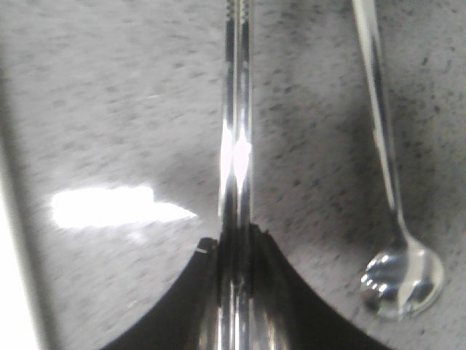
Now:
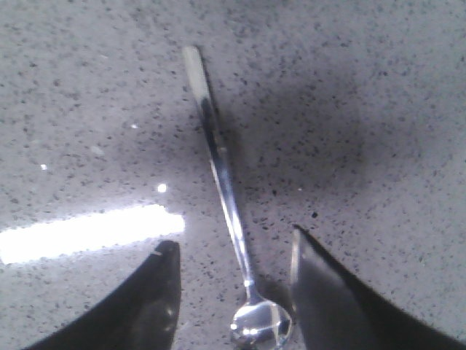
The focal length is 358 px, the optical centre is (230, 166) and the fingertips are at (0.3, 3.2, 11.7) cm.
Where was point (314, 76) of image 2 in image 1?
out of view
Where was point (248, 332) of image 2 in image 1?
[377, 287]
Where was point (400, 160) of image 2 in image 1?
out of view
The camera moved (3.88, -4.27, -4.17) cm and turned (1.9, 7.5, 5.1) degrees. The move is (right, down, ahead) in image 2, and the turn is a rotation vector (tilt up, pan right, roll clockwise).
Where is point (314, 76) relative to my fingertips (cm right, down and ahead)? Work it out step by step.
Match in image 1: out of view, so can't triangulate
Depth by eye ≈ 19.4 cm
Right of the camera = (x - centre x) * depth / focal length = (314 - 230) * 19.4 / 358 = 4.6 cm
Down from the camera = (y - centre y) * depth / focal length = (76 - 166) * 19.4 / 358 = -4.9 cm
From the fingertips = (right, down, depth) - fingertips = (4.6, -4.9, 19.4) - (0.3, 3.2, 11.7) = (4.3, -8.1, 7.7) cm
Would the fingertips close on that exact spot? no
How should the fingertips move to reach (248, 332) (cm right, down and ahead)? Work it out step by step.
Match in image 1: (377, 287)
Lens distortion: small
With the camera's turn undone = (377, 287) rotated by (-1.9, -7.5, -5.1) degrees = (336, 283)
Disparity in x = 336 - 248 = 88 px
Pixels from centre = 336 - 230 = 106 px
Depth = (focal length * move right - pixels from centre * move ahead) / disparity = (358 * 3.88 - 106 * (-4.17)) / 88 = (1389.04 - (-442.02)) / 88 = 1831.06 / 88 = 20.8 cm
Right of the camera = (x - centre x) * depth / focal length = (248 - 230) * 20.8 / 358 = 1.0 cm
Down from the camera = (y - centre y) * depth / focal length = (332 - 166) * 20.8 / 358 = 9.6 cm
From the fingertips = (right, down, depth) - fingertips = (1.0, 9.6, 20.8) - (0.3, 3.2, 11.7) = (0.7, 6.4, 9.1) cm
Would the fingertips close on that exact spot? no
